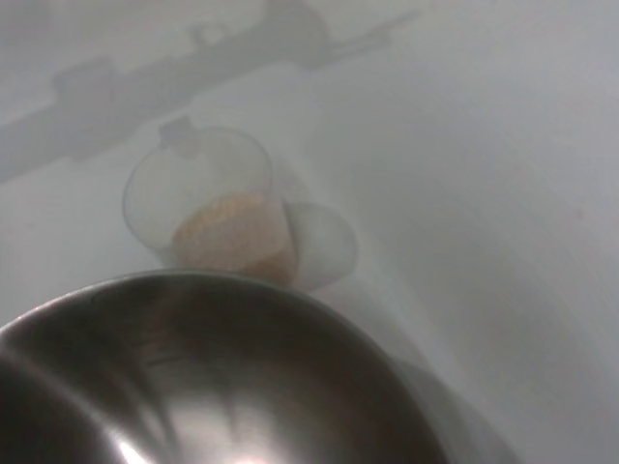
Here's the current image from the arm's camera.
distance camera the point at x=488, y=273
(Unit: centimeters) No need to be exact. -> Around 31 cm.
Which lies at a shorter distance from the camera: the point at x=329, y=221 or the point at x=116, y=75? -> The point at x=329, y=221, it seems.
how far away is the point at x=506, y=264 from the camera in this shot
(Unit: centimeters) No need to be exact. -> 31 cm, roughly.
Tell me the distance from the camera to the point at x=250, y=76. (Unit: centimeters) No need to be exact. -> Depth: 42 cm.
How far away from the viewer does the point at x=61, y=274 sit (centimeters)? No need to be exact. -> That's 36 cm.
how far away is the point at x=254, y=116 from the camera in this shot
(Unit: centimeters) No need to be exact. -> Estimated at 40 cm.
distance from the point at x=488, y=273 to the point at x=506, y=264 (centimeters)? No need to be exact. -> Somewhere around 1 cm.
